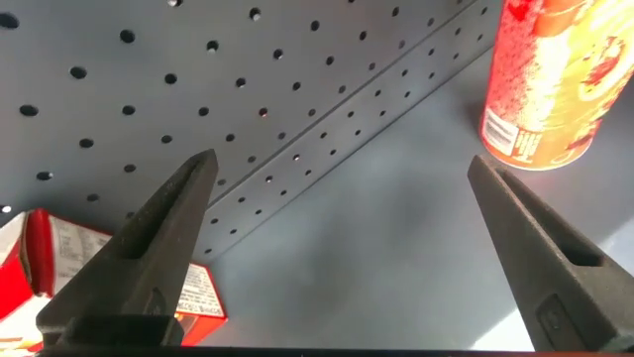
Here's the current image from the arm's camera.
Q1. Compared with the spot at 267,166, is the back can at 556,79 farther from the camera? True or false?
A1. False.

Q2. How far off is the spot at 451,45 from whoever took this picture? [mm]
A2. The camera is 238 millimetres from the spot at 451,45.

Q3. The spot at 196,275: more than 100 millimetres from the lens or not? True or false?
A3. True.

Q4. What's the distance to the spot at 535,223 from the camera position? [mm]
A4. Its depth is about 88 millimetres.

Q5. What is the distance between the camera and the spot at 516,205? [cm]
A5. The depth is 9.5 centimetres.

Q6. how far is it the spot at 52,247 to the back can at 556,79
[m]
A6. Around 0.237 metres, point to point.

